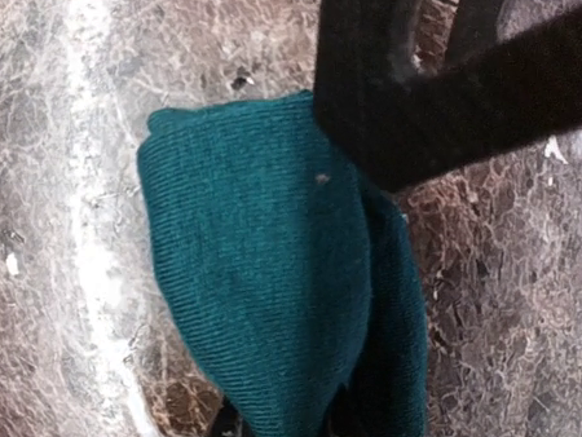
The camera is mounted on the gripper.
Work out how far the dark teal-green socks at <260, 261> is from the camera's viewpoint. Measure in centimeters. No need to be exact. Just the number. 6
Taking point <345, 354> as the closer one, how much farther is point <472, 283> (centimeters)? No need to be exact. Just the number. 3
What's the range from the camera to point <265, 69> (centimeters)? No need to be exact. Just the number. 9
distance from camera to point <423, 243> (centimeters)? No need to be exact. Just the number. 10
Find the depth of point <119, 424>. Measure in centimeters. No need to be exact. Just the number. 9
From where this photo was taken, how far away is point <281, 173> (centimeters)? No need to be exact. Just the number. 6
